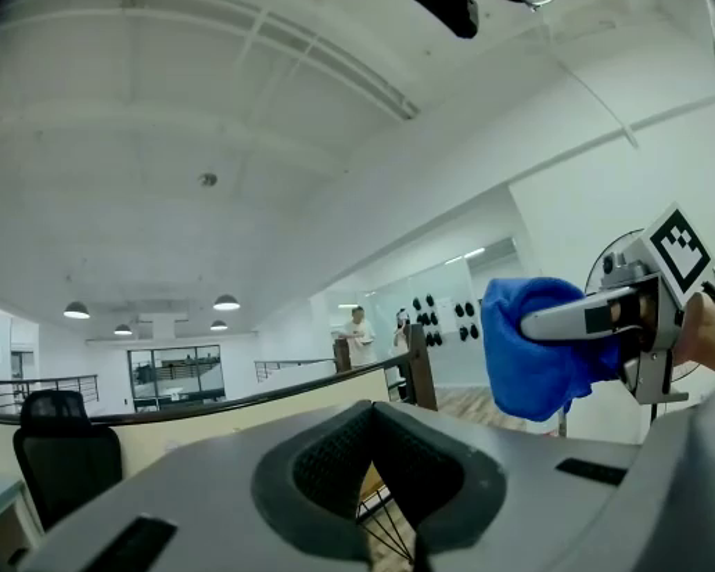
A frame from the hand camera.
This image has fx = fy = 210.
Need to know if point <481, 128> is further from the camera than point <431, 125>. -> no
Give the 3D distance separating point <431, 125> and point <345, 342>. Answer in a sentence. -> It's about 303 centimetres.
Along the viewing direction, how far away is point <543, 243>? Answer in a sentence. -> The depth is 115 centimetres.
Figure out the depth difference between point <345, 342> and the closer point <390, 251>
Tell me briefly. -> Around 78 centimetres, I think.
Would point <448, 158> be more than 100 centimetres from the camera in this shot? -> yes
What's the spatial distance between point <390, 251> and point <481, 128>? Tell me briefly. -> Close to 154 centimetres.
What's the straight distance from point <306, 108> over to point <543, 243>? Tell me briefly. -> Somewhere around 262 centimetres.
